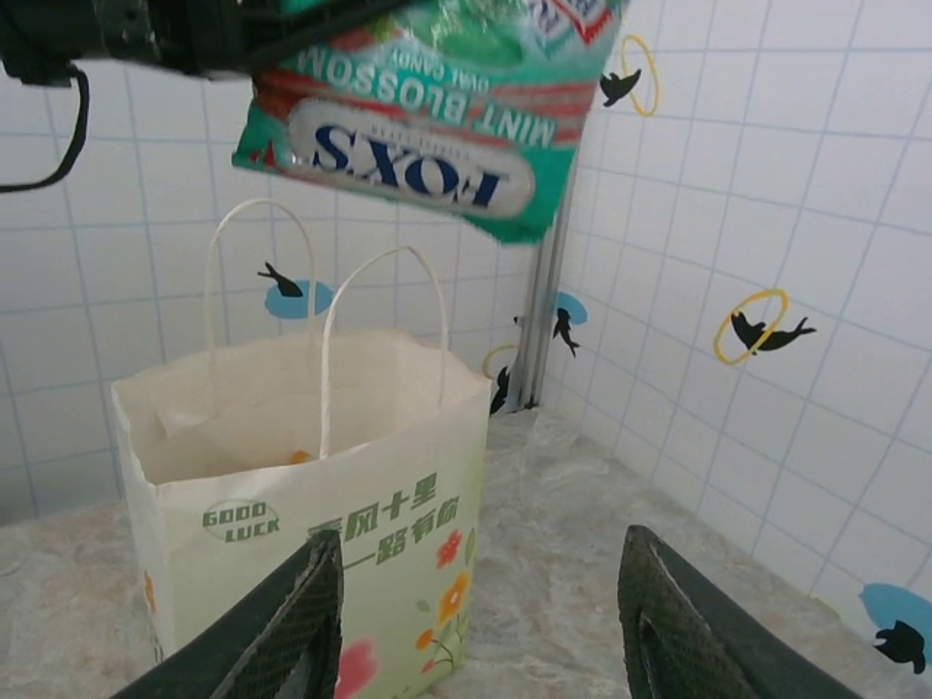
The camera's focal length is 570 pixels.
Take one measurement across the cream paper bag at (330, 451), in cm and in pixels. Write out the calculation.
Actual size ≈ 21.0 cm
Edges: (118, 430), (482, 467)
Size in pixels = √((482 - 118)² + (467 - 430)²) = 366 px
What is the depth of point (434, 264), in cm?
79.0
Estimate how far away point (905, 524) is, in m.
0.520
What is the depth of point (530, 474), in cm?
74.0
